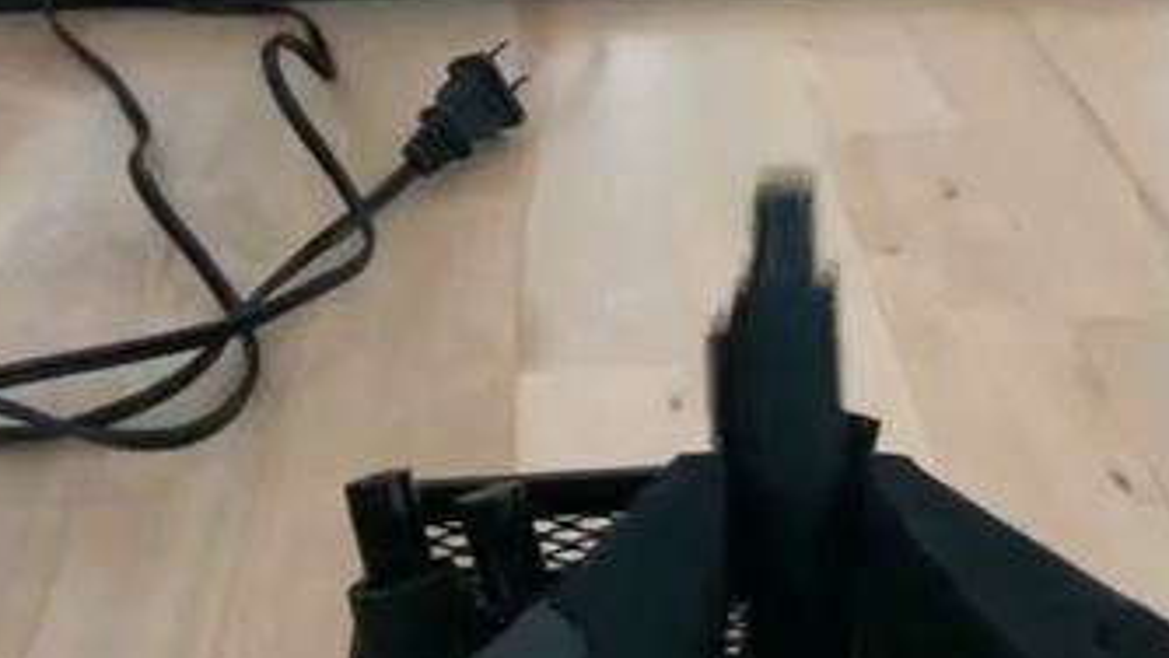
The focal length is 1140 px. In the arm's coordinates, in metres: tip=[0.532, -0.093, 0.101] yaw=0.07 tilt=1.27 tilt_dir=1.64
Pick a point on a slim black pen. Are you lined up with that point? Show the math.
Slim black pen: pixel (778, 320)
Going straight down, the gripper lands at: (786, 501)
Offset right in the picture: about -0.001 m
Offset up in the picture: about 0.008 m
Picture right, in the arm's axes = (cos(yaw), sin(yaw)) = (cos(0.07), sin(0.07)) = (0.998, 0.070)
Picture up, in the arm's axes = (-sin(yaw), cos(yaw)) = (-0.070, 0.998)
Move = offset right * picture right + offset up * picture up = -0.001 * (0.998, 0.070) + 0.008 * (-0.070, 0.998) = (-0.002, 0.008) m
Target = tip + move = (0.532, -0.093) + (-0.002, 0.008) = (0.530, -0.085) m
Distance to move = sqrt((-0.002)^2 + 0.008^2) = 0.008 m
Lined up (within 0.02 m)? 0.008 < 0.02, so yes
